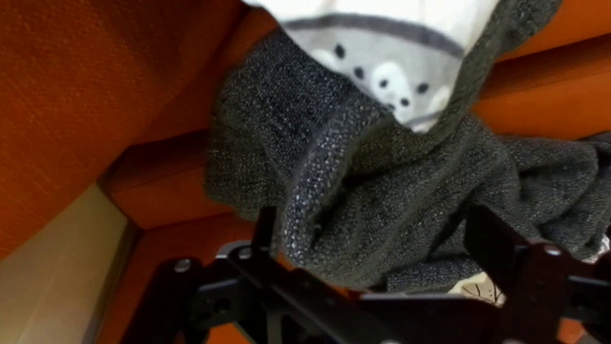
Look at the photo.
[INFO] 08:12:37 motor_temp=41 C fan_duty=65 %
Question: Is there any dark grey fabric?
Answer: Yes, there is.

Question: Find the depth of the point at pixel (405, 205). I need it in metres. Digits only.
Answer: 0.25

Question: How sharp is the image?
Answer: Somewhat soft and grainy.

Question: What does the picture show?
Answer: A black gripper is over a crumpled dark grey cloth and a white patterned cloth lying on an orange surface.

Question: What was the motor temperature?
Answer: The motor temperature was 41 C.

